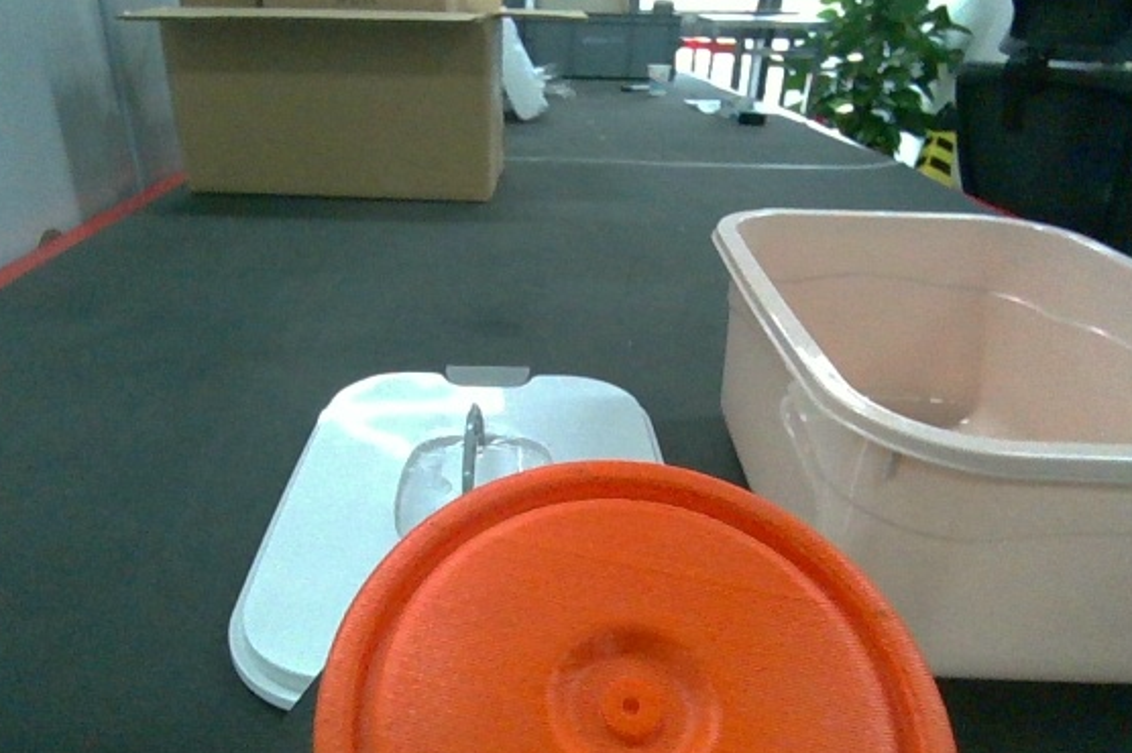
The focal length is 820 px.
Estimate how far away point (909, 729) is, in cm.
6.4
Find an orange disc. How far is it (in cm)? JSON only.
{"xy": [624, 709], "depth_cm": 6.5}
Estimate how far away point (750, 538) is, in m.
0.069
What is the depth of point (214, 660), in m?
0.399
